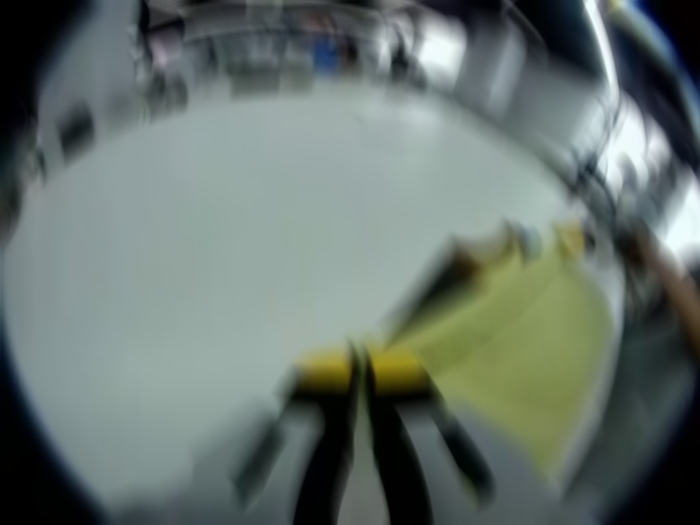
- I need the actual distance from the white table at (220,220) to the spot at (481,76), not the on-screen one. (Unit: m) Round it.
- 4.61 m
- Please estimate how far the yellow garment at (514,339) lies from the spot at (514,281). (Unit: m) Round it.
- 0.06 m
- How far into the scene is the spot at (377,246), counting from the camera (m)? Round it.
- 0.20 m
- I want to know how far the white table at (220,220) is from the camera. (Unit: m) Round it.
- 0.19 m
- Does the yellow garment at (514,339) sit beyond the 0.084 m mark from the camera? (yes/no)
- yes
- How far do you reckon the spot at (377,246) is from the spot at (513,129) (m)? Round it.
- 5.08 m
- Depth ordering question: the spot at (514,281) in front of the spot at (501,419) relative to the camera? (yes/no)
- no
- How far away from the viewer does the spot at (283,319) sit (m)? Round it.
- 0.14 m
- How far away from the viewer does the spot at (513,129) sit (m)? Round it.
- 3.35 m
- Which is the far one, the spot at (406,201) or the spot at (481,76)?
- the spot at (481,76)
